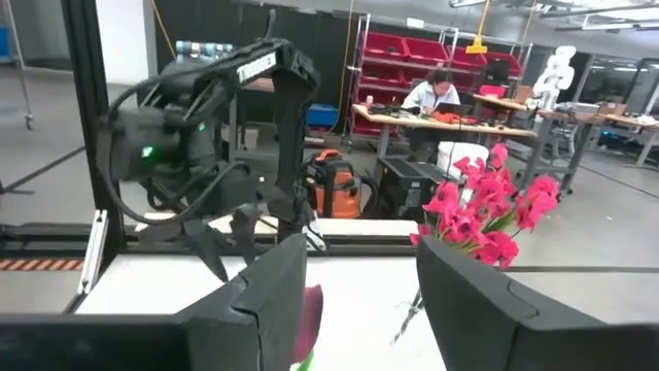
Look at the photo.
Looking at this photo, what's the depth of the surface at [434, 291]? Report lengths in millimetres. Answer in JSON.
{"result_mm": 89}
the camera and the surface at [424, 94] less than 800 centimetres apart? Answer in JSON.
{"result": true}
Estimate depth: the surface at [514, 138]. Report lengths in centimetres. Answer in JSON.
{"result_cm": 360.5}
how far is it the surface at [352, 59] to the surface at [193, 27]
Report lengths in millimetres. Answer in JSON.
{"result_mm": 1931}
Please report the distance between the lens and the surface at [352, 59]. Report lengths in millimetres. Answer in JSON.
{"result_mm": 4025}
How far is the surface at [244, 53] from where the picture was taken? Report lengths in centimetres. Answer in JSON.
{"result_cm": 47.6}
